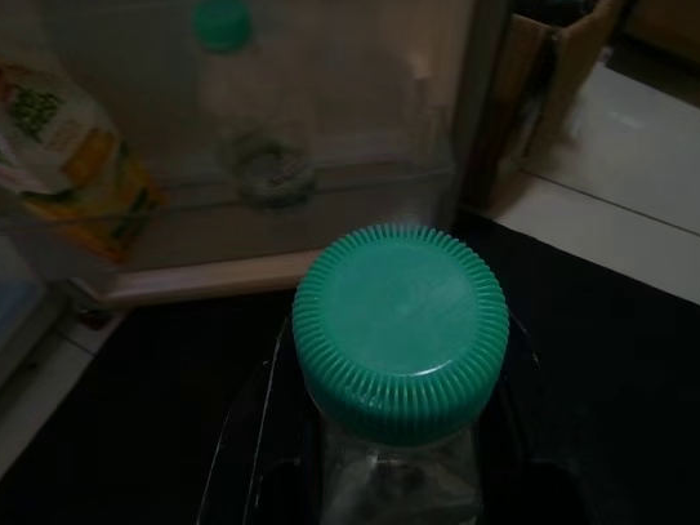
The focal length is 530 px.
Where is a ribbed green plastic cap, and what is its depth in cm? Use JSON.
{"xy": [401, 315], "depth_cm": 7.2}
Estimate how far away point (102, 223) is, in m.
0.252
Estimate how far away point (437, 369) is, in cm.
6.7
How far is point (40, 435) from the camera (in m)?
0.400
